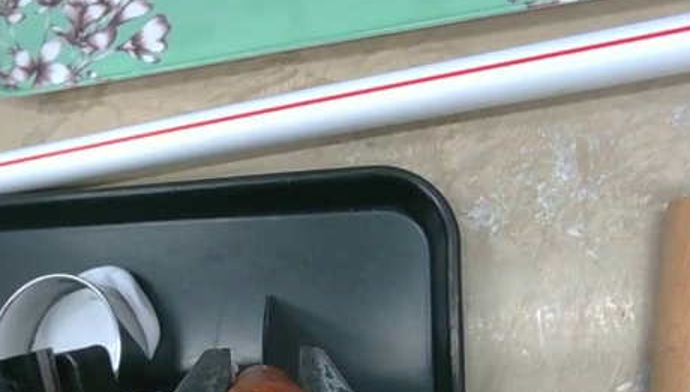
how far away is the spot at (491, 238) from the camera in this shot 31.5 cm
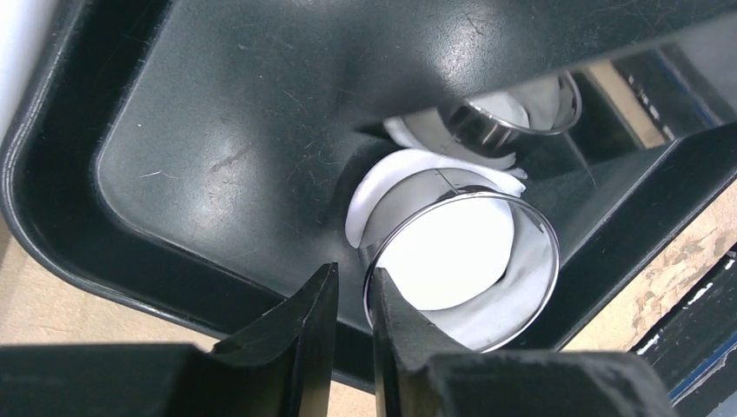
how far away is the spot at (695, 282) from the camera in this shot 23.3 cm
